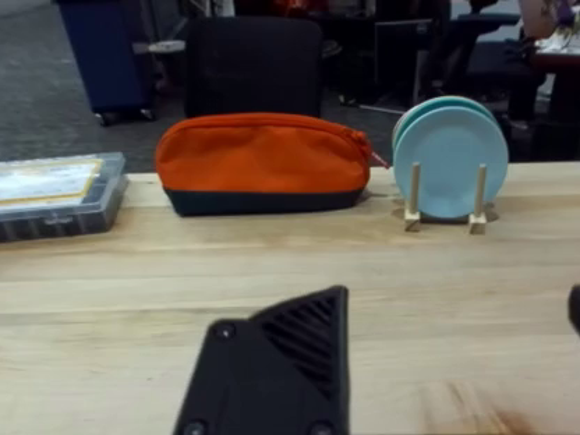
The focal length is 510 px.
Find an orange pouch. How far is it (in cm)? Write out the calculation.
Location: (244, 162)
Edges: (156, 166), (368, 159)
Size in the image = √((368 − 156)² + (166 − 159)²) = 212 px
Actual size ≈ 23.4 cm
Depth = focal length × actual size ÷ size in the image = 510 × 23.4 ÷ 212 = 56.3 cm
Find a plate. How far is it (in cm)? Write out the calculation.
Location: (452, 140)
Edges: (402, 191), (501, 131)
Size in the image = √((501 − 402)² + (191 − 131)²) = 116 px
Actual size ≈ 11.4 cm
Depth = focal length × actual size ÷ size in the image = 510 × 11.4 ÷ 116 = 50.1 cm
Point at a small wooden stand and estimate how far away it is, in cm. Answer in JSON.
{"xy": [411, 207], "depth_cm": 53.3}
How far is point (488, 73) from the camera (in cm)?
215.3
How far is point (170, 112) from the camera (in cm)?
337.7
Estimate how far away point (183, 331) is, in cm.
42.4
